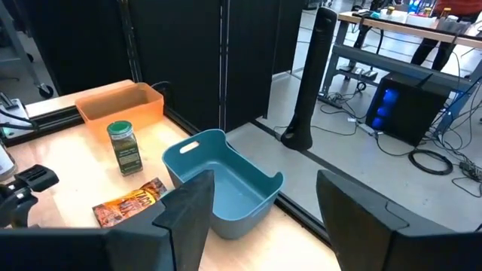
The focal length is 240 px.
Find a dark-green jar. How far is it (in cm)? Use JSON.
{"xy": [119, 128], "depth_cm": 44.8}
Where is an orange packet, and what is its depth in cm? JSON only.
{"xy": [116, 210], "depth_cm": 41.5}
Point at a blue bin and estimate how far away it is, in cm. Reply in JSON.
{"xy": [246, 190], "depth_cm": 48.1}
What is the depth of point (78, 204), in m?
0.435
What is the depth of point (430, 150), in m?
2.053
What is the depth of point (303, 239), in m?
0.409
